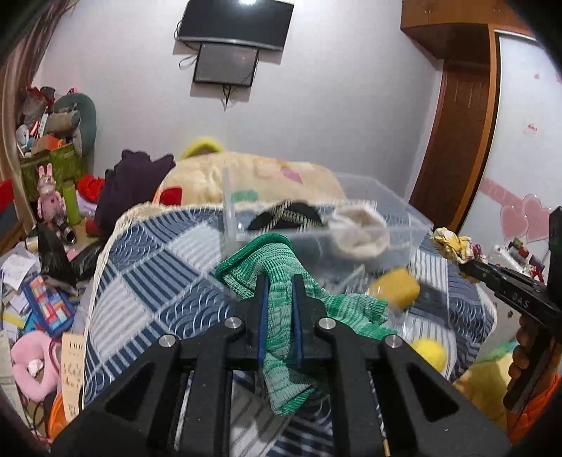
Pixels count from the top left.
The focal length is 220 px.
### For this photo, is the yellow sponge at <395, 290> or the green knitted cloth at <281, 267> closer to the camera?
The green knitted cloth

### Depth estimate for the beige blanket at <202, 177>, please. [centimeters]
66 cm

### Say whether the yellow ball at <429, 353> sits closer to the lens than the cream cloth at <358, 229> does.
Yes

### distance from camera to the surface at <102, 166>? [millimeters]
1167 mm

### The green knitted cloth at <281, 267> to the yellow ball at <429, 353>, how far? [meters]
0.14 m

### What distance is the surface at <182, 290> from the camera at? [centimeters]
20 cm

